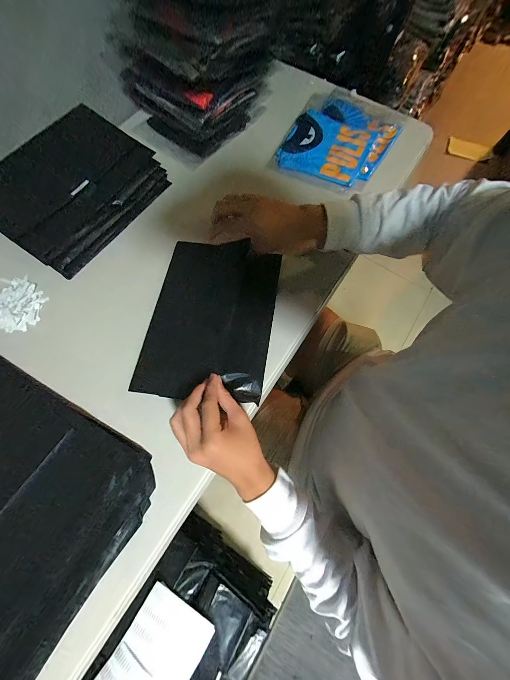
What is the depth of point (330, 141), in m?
0.54
